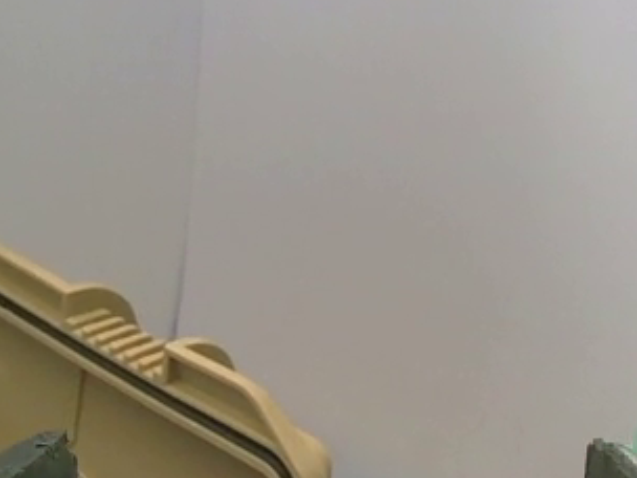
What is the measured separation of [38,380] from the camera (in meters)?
0.40

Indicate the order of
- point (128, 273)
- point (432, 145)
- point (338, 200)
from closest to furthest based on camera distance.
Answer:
point (432, 145)
point (338, 200)
point (128, 273)

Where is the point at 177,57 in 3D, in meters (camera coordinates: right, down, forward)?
(-0.137, -0.176, 0.912)

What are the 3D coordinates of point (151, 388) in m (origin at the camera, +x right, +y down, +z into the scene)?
(-0.059, 0.054, 0.322)

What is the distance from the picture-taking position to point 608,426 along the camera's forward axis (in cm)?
74.2

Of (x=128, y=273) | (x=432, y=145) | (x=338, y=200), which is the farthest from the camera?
(x=128, y=273)

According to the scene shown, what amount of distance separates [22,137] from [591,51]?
481 millimetres

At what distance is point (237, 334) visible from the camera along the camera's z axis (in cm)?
100.5

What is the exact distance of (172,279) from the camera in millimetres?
1029

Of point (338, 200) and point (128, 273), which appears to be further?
point (128, 273)

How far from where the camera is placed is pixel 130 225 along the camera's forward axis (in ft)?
3.10

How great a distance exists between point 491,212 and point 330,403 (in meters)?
0.29

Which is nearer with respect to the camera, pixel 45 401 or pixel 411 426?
pixel 45 401

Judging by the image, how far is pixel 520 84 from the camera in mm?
728

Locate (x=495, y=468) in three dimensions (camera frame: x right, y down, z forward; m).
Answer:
(0.167, 0.215, 0.823)

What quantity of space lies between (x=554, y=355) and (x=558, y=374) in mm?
17

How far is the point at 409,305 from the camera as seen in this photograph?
847 millimetres

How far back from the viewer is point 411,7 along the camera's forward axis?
30.48 inches

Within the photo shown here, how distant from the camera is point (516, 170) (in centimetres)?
74.7

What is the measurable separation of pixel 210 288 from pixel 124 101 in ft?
0.78

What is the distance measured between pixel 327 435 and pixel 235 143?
31.9cm

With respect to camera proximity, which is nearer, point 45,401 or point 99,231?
point 45,401

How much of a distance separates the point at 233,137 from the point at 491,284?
31.8 centimetres
